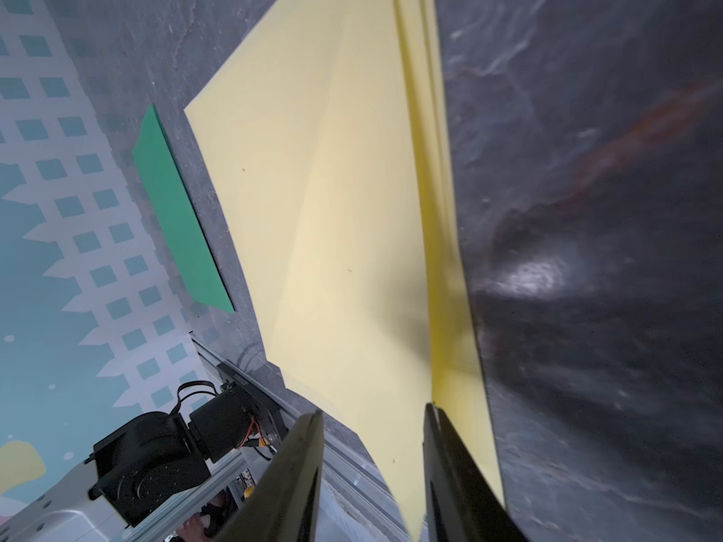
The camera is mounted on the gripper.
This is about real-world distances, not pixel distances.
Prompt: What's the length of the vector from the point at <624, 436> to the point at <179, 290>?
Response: ~59.8 centimeters.

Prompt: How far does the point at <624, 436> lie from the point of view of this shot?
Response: ~7.8 centimeters.

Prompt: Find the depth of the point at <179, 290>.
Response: ~53.6 centimeters.

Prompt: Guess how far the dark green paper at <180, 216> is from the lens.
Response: ~32.6 centimeters.

